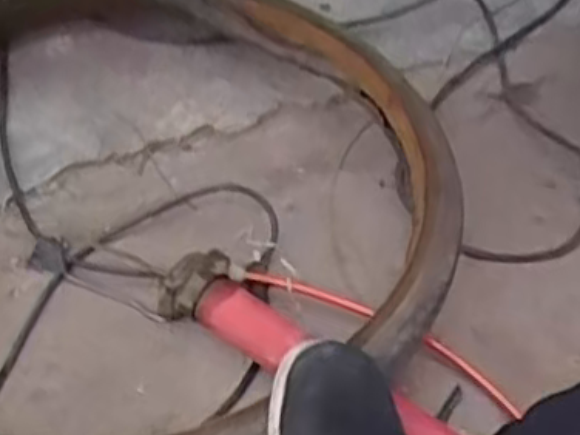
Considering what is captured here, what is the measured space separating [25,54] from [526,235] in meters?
0.543

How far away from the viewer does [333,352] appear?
0.673 metres

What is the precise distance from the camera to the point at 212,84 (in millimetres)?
1040

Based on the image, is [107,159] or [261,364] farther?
[107,159]

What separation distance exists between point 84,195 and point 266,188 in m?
0.183

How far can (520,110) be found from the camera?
3.479 feet

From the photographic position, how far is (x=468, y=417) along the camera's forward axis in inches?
31.29

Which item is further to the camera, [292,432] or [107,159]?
[107,159]

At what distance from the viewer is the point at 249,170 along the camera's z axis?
1.004 meters

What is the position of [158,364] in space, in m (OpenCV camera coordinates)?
(-0.112, 0.125, 0.815)

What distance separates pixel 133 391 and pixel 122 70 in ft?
1.238

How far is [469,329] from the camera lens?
0.864 m

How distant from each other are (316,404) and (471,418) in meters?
0.195

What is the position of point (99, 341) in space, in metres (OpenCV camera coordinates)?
(-0.167, 0.108, 0.842)

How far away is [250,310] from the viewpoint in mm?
795

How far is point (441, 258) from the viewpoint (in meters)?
0.793

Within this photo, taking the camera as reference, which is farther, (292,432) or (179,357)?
(179,357)

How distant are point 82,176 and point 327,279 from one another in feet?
0.864

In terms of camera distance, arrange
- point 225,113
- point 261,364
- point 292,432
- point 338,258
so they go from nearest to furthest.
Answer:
1. point 292,432
2. point 261,364
3. point 338,258
4. point 225,113

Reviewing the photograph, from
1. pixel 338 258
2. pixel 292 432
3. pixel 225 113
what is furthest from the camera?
pixel 225 113

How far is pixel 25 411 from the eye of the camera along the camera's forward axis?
772 millimetres

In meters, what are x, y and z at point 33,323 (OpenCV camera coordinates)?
(-0.227, 0.093, 0.852)

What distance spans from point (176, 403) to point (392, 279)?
23.9 centimetres
